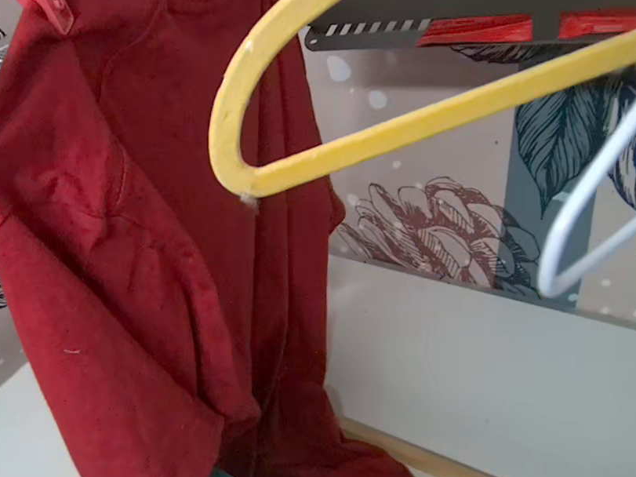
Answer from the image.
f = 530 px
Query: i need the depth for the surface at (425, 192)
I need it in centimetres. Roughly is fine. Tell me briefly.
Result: Relative to the camera, the surface at (425, 192) sits at a depth of 74 cm.
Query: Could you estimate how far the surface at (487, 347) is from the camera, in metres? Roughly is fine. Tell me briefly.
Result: The range from the camera to the surface at (487, 347) is 0.64 m.
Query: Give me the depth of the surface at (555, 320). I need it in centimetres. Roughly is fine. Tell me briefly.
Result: From the viewpoint of this photo, the surface at (555, 320) is 66 cm away.
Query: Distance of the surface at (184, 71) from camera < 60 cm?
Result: yes
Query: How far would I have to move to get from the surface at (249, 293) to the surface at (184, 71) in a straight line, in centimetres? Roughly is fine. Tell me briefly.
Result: The surface at (249, 293) and the surface at (184, 71) are 19 cm apart.
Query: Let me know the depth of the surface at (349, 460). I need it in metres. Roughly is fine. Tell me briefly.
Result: From the viewpoint of this photo, the surface at (349, 460) is 0.53 m away.
